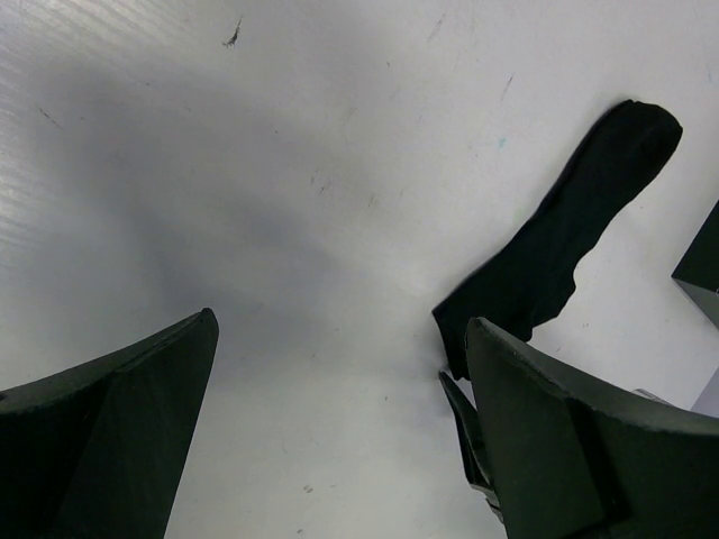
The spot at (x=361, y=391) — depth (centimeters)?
29.8 cm
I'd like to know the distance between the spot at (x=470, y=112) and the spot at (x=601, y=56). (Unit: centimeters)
12.0 cm
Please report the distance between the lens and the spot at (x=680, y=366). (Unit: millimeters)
619 mm
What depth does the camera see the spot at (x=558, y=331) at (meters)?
0.406 m
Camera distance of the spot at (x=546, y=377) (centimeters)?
9.2 cm
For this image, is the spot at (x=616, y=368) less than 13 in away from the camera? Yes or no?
no
